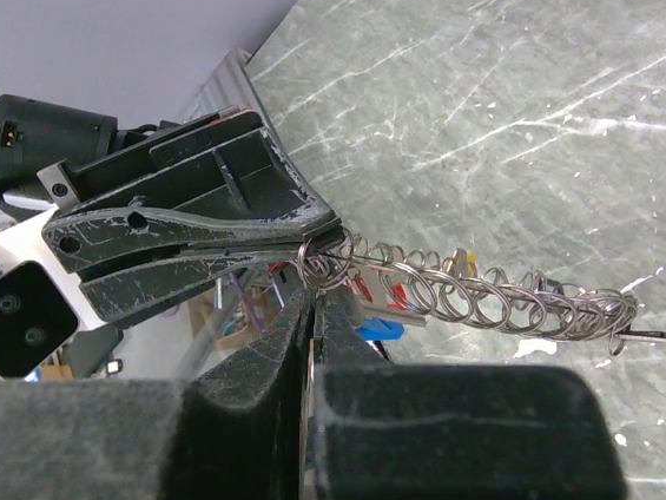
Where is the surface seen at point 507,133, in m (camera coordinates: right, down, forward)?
(0.154, -0.102, 0.405)

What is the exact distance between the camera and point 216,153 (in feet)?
0.644

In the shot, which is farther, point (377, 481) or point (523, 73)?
point (523, 73)

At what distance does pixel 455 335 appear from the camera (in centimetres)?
41.2

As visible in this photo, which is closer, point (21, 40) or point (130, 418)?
point (130, 418)

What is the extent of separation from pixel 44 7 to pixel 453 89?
18.27 inches

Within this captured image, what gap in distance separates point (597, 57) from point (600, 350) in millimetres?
233

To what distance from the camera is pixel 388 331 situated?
0.688ft

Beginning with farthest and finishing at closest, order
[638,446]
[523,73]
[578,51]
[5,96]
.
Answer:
1. [523,73]
2. [578,51]
3. [638,446]
4. [5,96]

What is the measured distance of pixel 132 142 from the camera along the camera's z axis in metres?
0.275

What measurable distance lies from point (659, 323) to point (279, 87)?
48.1 centimetres

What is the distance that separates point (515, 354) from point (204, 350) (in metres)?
0.409

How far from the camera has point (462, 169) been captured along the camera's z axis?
427mm

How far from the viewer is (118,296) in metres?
0.196

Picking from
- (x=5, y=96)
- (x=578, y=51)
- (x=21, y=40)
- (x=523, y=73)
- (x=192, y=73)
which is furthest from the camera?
(x=192, y=73)

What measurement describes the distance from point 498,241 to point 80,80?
56.4 centimetres

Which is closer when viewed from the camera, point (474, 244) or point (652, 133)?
point (652, 133)

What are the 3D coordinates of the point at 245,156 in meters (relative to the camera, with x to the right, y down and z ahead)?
(-0.038, -0.041, 0.201)

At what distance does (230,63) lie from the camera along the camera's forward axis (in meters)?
0.660

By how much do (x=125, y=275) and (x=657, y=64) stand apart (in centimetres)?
39.2

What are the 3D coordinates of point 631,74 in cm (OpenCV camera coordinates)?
(23.0, -13.5, 35.1)

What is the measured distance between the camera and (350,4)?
0.538 meters

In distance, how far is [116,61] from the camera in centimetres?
60.5
